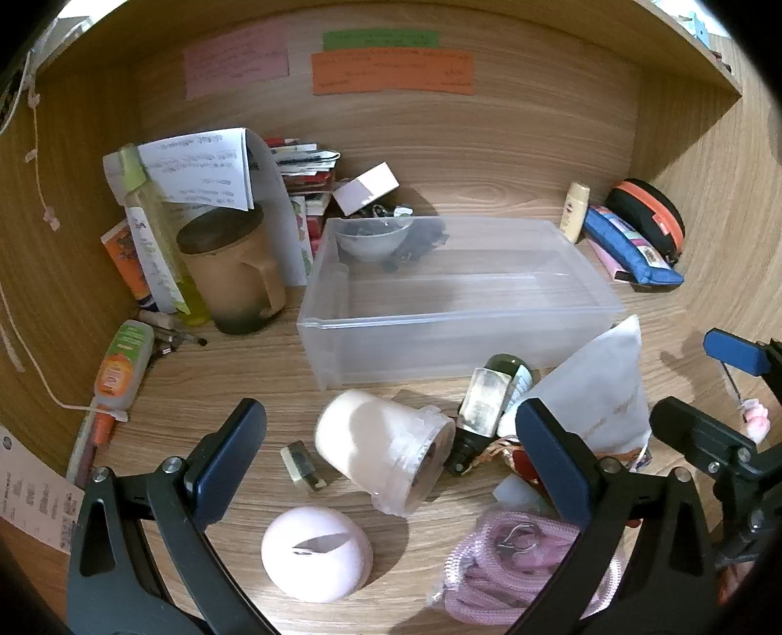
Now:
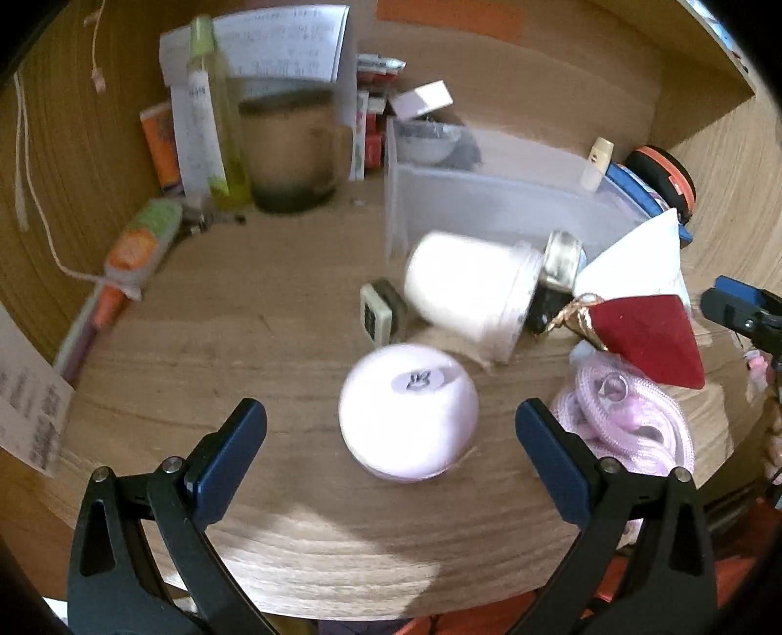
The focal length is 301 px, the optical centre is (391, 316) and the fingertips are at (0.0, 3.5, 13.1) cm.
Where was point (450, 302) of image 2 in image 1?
[352, 465]
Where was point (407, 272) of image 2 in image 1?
[315, 437]
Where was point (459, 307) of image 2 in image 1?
[359, 470]
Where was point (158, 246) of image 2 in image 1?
[135, 370]
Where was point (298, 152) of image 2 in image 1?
[235, 283]
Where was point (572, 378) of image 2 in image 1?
[476, 528]
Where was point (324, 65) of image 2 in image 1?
[238, 194]
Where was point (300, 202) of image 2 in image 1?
[250, 326]
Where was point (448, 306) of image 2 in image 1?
[351, 469]
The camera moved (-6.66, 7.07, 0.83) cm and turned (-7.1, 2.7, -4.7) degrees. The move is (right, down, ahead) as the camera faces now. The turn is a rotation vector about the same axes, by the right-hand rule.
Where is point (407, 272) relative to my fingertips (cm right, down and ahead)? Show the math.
Match in image 1: (315, 437)
Lens distortion: too large to triangulate
Depth ≈ 16.2 cm
Right of the camera = (x − centre x) × depth / focal length = (407 − 391) × 16.2 / 301 = 0.9 cm
Down from the camera = (y − centre y) × depth / focal length = (272 − 316) × 16.2 / 301 = -2.4 cm
Offset = (right, down, depth) − fingertips = (0.9, -2.4, 16.2) − (0.0, 3.5, 13.1) = (0.9, -5.9, 3.1) cm
If I closed now, would that point be between the fingertips? no
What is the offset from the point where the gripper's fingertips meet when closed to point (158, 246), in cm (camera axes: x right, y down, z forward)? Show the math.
Match in image 1: (135, 370)
Lens distortion: too large to triangulate
Depth ≈ 20.5 cm
Right of the camera ≈ -21.0 cm
Down from the camera ≈ -6.3 cm
Offset = (right, down, depth) − fingertips = (-21.0, -6.3, 20.5) − (0.0, 3.5, 13.1) = (-21.0, -9.8, 7.4) cm
If I closed now, would that point be between the fingertips? no
